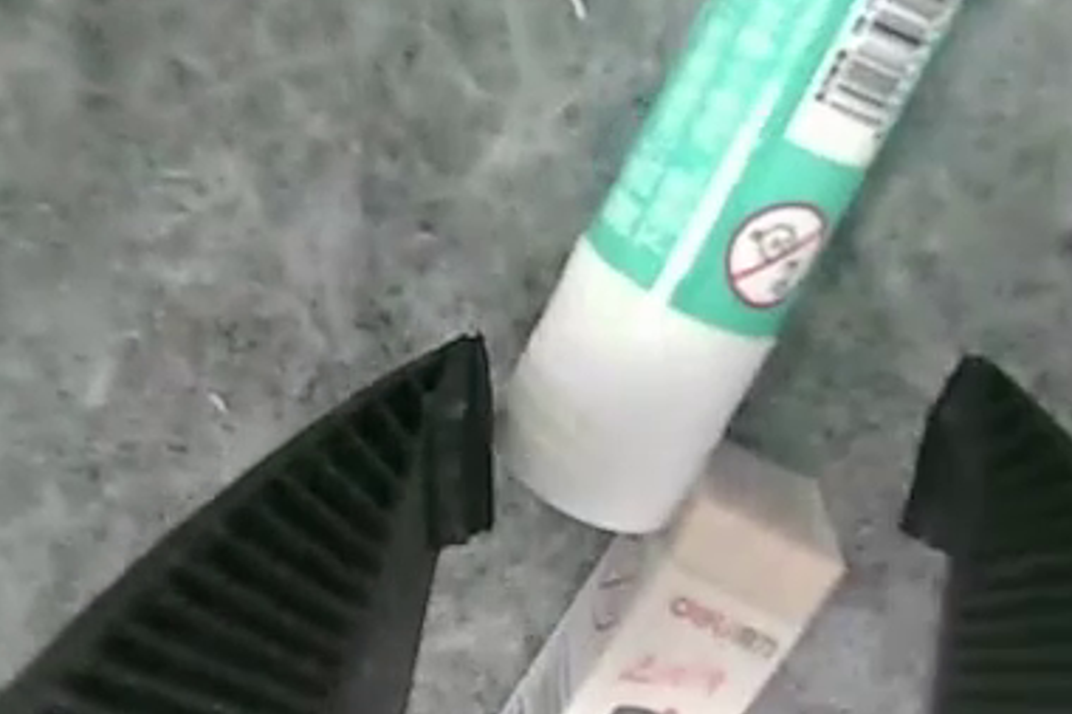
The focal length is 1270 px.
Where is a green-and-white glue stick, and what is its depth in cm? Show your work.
Location: (816, 46)
Edge pixels: (700, 10), (896, 122)
Size in the image = sqrt((896 - 700)^2 + (122 - 10)^2) = 226 px
Physical size ≈ 2.0 cm
Depth = focal length * physical size / size in the image = 1270 * 2.0 / 226 = 11.2 cm
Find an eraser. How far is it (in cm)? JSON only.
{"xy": [661, 695], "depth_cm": 12.4}
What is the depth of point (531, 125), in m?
0.122
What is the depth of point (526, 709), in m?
0.133
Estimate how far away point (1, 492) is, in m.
0.133
